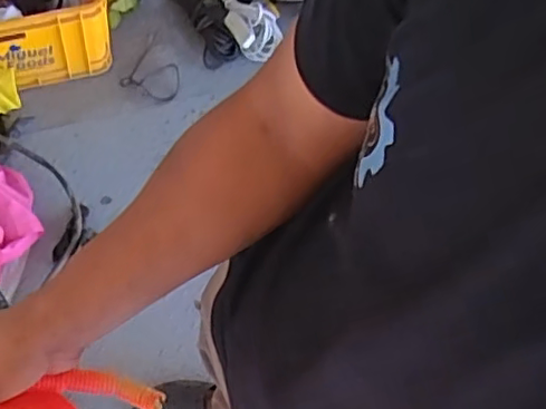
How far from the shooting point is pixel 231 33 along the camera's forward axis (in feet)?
5.36

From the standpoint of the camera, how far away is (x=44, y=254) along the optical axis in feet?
4.55

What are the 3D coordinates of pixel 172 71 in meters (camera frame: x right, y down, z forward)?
(-0.245, -0.318, 1.601)

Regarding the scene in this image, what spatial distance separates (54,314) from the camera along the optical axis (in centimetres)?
46.4

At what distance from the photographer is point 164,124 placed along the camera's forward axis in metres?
1.56

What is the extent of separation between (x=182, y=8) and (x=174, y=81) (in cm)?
19.8

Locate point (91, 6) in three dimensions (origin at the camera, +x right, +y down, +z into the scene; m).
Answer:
(-0.391, -0.424, 1.409)

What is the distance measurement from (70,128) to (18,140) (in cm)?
12.6

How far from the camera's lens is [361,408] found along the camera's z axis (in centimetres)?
33.1

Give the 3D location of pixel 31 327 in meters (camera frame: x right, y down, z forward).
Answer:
(-0.175, 0.089, 0.459)

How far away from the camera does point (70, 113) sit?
155.2cm

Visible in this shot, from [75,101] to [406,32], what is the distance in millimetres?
1400

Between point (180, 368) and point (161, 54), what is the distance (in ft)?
2.48

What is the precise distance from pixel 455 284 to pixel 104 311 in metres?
0.29

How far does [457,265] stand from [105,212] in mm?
1290

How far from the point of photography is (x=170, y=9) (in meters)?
1.65

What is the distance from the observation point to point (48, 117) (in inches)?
60.86

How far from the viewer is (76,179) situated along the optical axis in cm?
147.9
